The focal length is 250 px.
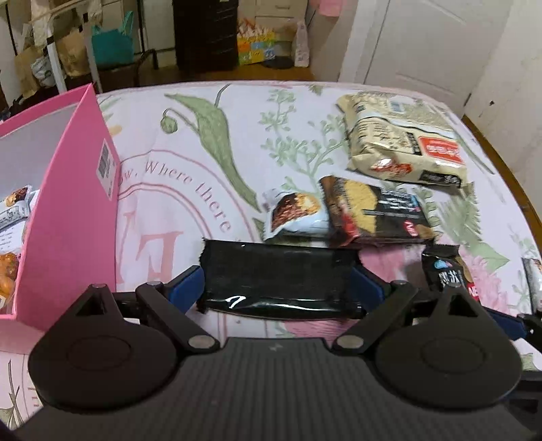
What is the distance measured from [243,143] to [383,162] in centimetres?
15.8

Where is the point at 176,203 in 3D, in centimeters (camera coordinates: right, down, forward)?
(-9.1, -0.6, 22.5)

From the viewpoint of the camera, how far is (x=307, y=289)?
17.0 cm

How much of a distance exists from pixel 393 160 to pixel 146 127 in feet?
1.005

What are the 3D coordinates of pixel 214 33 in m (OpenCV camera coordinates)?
(-0.330, -0.983, 1.132)

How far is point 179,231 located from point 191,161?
86 mm

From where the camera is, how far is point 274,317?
0.543 feet

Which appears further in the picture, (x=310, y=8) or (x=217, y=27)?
(x=310, y=8)

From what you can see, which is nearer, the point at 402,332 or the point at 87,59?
the point at 402,332

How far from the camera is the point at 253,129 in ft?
0.976

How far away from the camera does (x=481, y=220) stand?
0.244m

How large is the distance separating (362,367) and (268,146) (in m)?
0.257

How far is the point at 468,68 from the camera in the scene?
101.3 centimetres

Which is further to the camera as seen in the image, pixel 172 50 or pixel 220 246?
pixel 172 50

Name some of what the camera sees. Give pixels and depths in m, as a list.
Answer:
- small white-wrapped snack (295, 214): 0.188 m
- plain black snack packet (279, 278): 0.173 m

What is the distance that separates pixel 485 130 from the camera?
45.43 inches

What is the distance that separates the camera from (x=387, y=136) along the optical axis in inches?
10.02

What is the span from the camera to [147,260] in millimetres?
190
